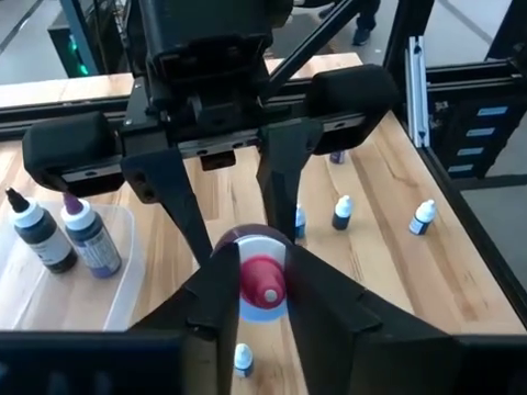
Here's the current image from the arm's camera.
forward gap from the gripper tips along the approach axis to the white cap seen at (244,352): 6 in
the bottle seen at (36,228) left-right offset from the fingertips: 8 in left
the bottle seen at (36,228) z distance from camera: 14 in
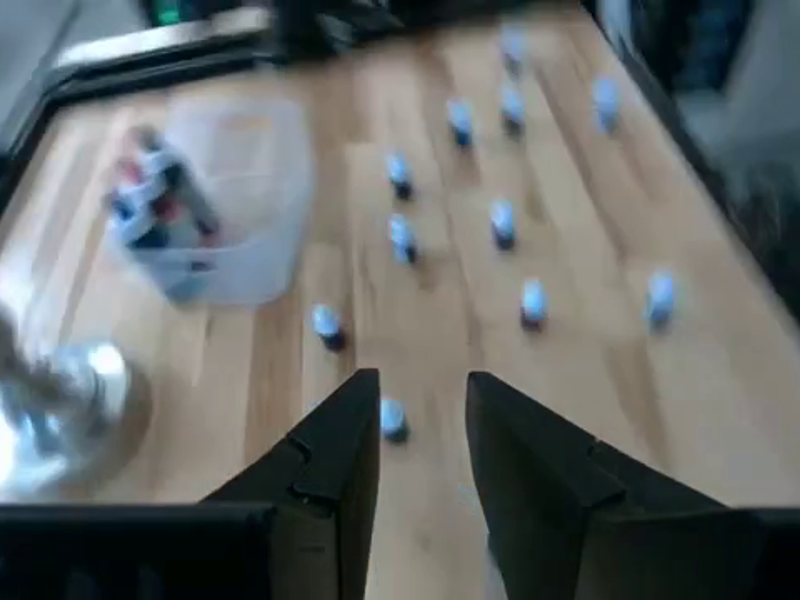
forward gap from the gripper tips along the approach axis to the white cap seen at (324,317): 11 in
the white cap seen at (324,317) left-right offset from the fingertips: 2 in left
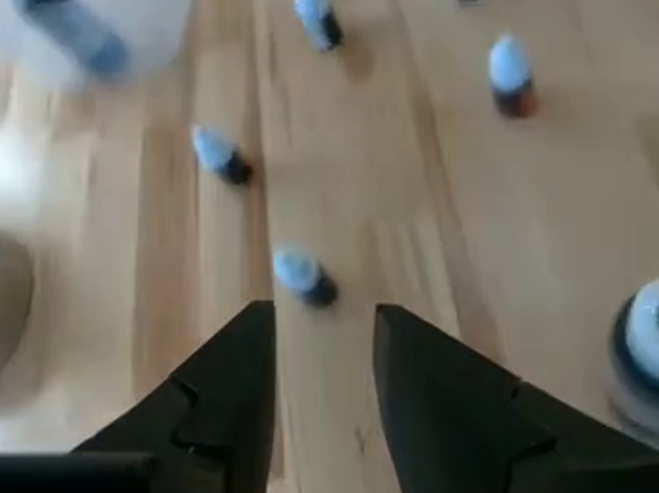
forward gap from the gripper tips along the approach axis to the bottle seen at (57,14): 14 in
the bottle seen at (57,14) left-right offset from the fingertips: 7 in left
